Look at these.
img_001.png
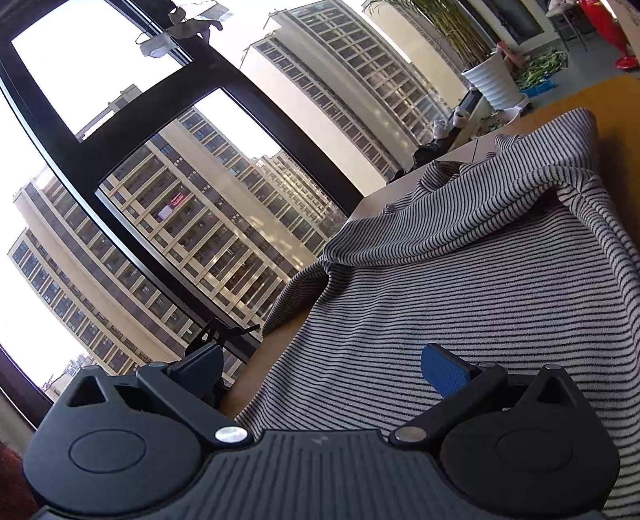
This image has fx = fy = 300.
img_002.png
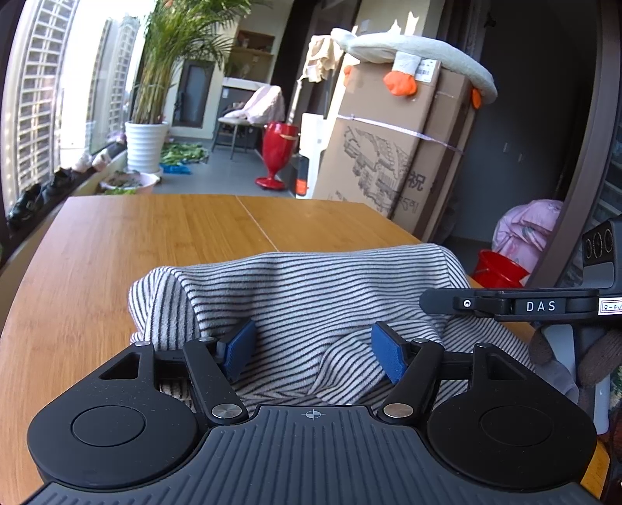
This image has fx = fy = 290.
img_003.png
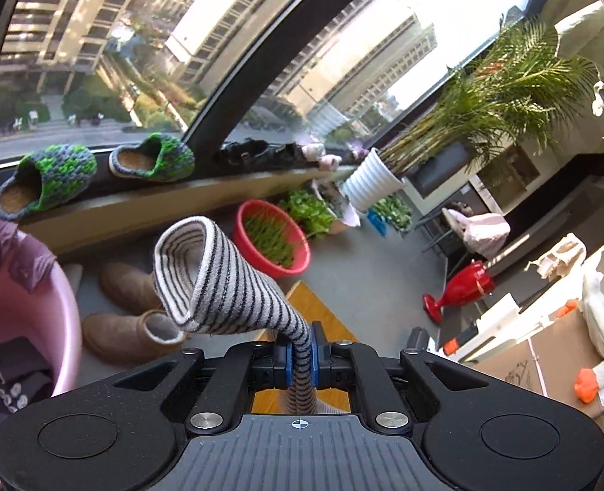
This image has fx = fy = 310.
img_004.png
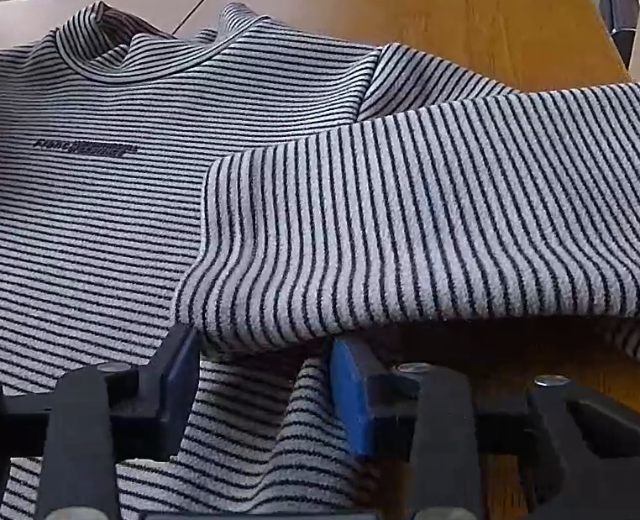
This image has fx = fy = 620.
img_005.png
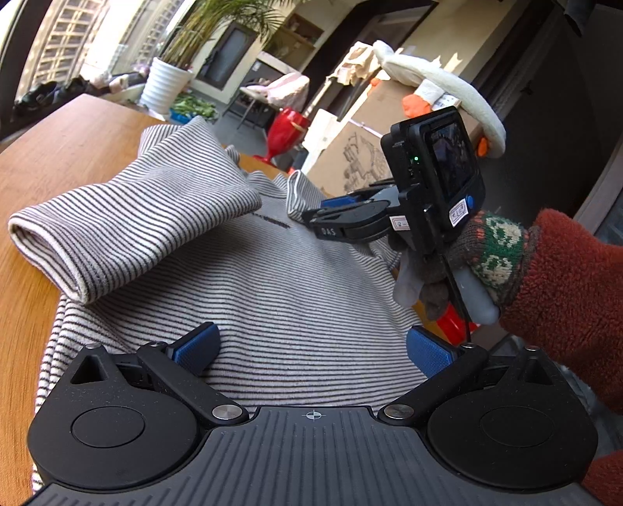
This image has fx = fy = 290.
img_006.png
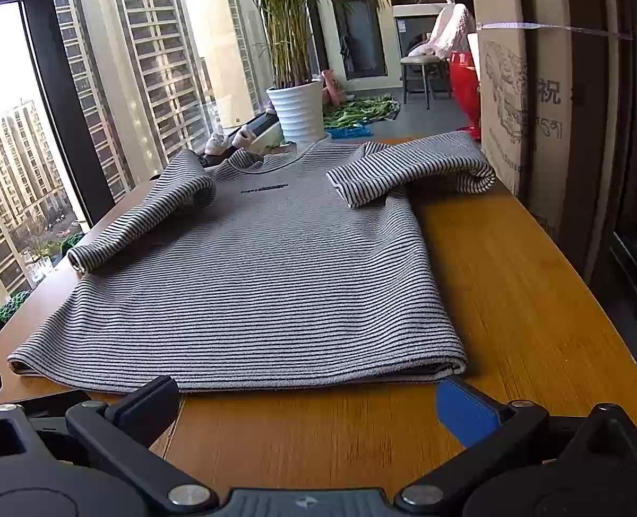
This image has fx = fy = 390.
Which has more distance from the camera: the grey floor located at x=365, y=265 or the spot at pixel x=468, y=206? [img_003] The spot at pixel x=468, y=206 is more distant.
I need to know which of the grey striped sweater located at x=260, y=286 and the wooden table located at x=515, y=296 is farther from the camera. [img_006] The grey striped sweater is further away.
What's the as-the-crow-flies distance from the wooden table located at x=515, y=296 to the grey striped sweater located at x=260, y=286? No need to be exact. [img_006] They're about 181 millimeters apart.
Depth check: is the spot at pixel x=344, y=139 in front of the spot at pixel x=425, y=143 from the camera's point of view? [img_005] No
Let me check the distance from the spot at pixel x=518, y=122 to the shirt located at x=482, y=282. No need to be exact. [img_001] Roughly 280 millimeters.
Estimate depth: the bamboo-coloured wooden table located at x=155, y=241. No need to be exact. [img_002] Depth: 270 millimeters.
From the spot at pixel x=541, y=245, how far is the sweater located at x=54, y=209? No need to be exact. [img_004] Just about 175 millimeters.
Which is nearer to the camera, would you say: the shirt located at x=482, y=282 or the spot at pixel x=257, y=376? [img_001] It's the shirt located at x=482, y=282.
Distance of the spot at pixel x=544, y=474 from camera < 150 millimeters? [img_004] Yes
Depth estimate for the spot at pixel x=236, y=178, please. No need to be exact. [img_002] Close to 2343 millimeters.
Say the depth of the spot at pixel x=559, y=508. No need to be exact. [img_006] Looks like 43 millimeters.
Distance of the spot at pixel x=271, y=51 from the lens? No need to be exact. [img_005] Roughly 3331 millimeters.
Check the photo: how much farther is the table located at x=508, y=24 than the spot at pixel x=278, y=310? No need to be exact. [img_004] 194 millimeters.
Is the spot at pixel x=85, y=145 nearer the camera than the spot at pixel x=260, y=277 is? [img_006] No
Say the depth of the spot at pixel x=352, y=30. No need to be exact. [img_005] Estimated at 3118 millimeters.
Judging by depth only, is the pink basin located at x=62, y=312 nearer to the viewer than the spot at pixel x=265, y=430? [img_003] No
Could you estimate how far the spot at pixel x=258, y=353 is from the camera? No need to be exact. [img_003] About 98 millimeters.
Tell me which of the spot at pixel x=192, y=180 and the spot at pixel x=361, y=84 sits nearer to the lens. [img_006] That's the spot at pixel x=192, y=180.
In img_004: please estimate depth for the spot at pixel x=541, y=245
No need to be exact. 142 millimeters.
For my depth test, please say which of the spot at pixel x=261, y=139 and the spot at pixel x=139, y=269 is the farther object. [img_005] The farther one is the spot at pixel x=261, y=139.
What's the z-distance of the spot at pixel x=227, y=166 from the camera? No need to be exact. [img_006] Depth: 514 millimeters.
